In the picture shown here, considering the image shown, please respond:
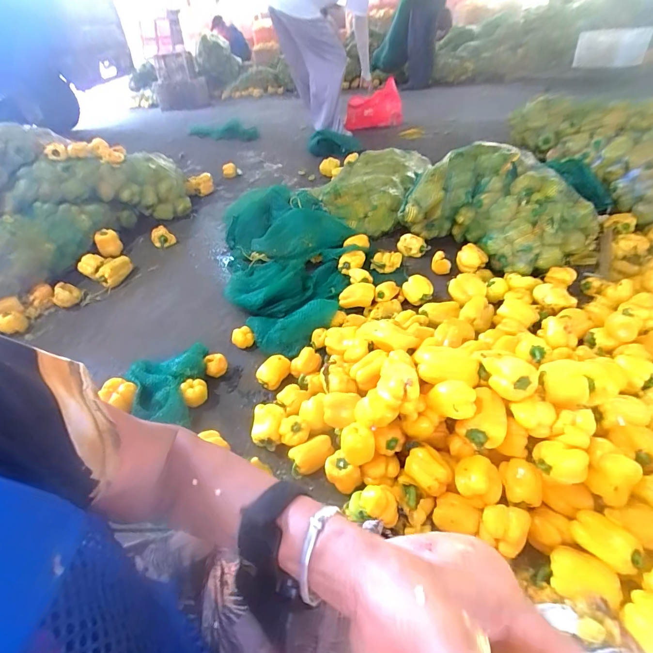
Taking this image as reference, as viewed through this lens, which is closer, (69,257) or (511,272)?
(511,272)

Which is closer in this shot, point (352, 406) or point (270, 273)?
point (352, 406)

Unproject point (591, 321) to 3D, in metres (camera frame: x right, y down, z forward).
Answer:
(0.738, -0.013, 1.066)

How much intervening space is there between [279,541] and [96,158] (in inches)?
75.48

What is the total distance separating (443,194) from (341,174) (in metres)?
0.802

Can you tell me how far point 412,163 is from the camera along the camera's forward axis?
1922 mm

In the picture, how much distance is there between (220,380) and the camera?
1054 millimetres

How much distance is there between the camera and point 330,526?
238 mm

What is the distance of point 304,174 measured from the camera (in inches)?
87.15

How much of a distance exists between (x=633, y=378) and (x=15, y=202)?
2.144 meters

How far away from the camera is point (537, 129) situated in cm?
210.0

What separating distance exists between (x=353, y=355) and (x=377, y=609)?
2.563 ft

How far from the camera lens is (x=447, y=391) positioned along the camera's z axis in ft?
2.366

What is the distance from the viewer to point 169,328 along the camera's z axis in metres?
1.283

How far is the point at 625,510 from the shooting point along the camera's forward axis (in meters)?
0.648

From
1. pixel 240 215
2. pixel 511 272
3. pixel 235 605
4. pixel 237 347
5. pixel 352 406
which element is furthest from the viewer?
pixel 240 215

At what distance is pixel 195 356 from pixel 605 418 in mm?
970

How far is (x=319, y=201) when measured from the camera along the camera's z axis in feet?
5.037

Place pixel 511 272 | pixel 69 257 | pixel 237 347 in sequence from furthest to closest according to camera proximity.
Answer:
pixel 69 257, pixel 511 272, pixel 237 347

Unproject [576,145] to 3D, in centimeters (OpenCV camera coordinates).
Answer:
(125.2, -90.5, 191.6)

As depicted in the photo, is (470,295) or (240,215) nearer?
(470,295)

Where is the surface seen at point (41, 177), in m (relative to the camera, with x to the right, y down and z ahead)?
(-1.172, -0.613, 1.577)

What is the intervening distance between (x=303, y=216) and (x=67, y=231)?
3.180ft
